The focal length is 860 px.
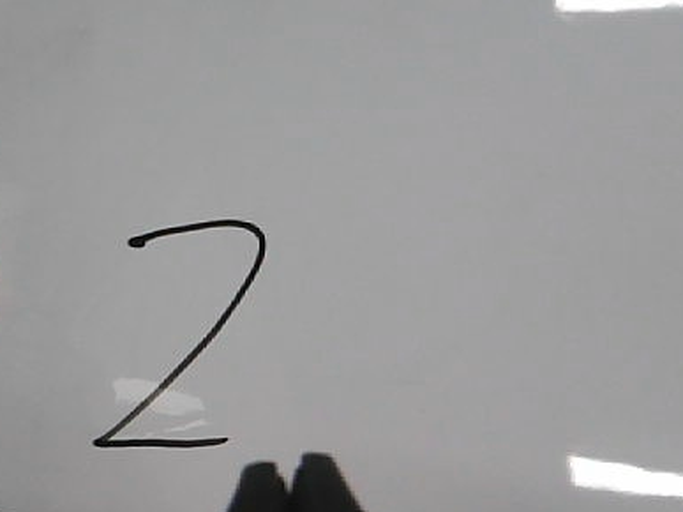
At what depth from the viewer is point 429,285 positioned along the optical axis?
34.3 cm

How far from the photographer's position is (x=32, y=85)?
0.438m

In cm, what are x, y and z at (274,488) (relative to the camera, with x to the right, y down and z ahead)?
(-0.8, 2.8, 10.1)

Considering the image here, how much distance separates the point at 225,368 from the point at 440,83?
0.487 ft

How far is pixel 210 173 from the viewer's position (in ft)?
1.272

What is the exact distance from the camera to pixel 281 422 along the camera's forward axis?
0.347 metres

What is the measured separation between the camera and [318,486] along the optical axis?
104mm

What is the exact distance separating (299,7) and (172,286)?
0.139 meters

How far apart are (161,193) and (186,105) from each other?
0.143 feet

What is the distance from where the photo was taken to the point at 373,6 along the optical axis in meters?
0.384

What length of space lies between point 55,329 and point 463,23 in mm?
225

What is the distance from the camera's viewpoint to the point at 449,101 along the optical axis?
36.1 centimetres

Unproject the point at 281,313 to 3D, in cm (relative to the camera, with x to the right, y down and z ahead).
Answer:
(-2.5, 2.4, 35.8)

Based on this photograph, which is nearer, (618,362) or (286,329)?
(618,362)

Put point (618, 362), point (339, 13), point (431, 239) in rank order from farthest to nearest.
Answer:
point (339, 13)
point (431, 239)
point (618, 362)

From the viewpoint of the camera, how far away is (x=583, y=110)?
343 mm

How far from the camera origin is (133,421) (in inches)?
14.45

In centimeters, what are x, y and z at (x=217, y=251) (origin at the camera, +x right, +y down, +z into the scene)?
(-5.4, -0.2, 37.6)

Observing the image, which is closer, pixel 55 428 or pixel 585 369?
pixel 585 369

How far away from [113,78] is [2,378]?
15.4 cm

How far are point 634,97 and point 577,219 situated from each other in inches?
2.01

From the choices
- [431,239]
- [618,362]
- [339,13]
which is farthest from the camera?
[339,13]

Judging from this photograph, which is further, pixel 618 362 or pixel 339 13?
pixel 339 13
